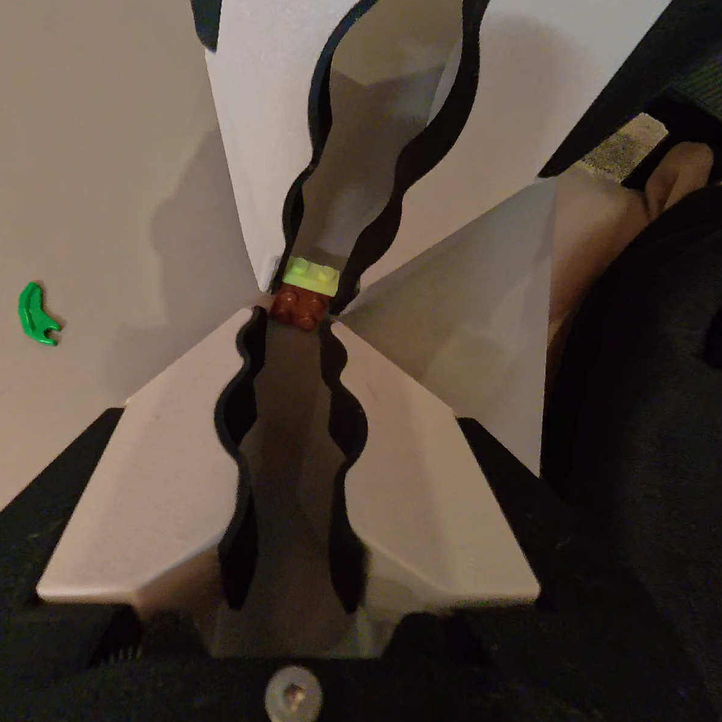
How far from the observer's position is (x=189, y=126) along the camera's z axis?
0.160 m

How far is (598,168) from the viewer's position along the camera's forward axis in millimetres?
1164

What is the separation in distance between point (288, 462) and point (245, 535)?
7.5 cm

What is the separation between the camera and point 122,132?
15.0 centimetres

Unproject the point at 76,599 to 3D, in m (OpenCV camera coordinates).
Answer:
(-0.037, 0.031, 0.059)

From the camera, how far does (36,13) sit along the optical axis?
14.9 cm

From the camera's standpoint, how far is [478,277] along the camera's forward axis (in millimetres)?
188

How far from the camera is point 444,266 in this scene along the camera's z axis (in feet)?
0.602

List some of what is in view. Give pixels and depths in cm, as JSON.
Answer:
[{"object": "lime plate", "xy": [311, 273], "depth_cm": 13.7}, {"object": "brown brick", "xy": [297, 308], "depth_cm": 14.8}, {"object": "grey table", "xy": [73, 136], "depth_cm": 14.4}]

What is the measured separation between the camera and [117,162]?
14.7 cm

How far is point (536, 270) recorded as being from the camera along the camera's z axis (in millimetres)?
198

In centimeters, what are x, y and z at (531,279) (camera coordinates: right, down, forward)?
(6.2, -3.1, 19.6)
